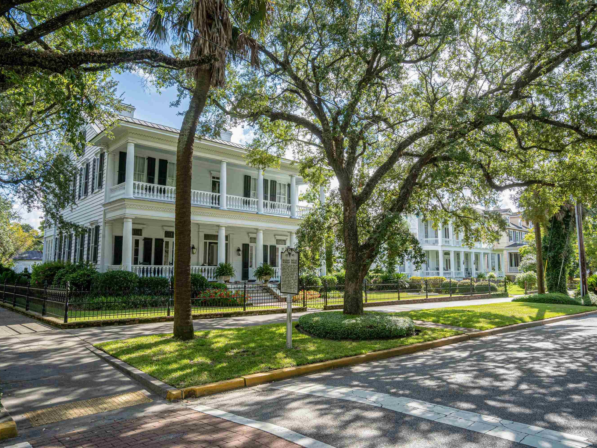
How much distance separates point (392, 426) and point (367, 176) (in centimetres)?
1216

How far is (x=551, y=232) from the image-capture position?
80.0 feet

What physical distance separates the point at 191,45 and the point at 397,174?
864 cm

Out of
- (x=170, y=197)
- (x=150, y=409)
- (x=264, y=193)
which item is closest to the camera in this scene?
(x=150, y=409)

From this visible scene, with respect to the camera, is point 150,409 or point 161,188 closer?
point 150,409

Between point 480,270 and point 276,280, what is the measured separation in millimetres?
36444

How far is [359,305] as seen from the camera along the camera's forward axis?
12303 mm

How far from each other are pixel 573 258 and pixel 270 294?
23.8 metres

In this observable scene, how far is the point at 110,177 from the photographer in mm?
21676

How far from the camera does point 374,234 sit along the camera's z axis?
11.7m

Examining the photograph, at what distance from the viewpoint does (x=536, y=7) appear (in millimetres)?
10510

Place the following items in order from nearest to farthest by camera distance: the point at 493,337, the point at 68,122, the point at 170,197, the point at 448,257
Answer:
1. the point at 68,122
2. the point at 493,337
3. the point at 170,197
4. the point at 448,257

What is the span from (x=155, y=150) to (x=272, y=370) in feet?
56.7

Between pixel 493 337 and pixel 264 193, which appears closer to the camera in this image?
pixel 493 337

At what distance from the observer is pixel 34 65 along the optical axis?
21.1 ft

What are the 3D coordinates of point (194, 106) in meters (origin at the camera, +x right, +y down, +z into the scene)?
(-2.55, -2.89, 9.94)

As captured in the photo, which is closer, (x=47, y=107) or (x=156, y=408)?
(x=156, y=408)

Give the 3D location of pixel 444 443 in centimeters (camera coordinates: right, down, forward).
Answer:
(146, 220, 396)

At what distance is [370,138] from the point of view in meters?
14.4

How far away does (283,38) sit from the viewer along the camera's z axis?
1220 centimetres

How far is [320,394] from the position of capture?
5992 millimetres

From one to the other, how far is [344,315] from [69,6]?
41.3 feet

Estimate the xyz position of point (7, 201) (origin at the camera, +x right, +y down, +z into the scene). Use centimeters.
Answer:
(-2275, -178, 3200)
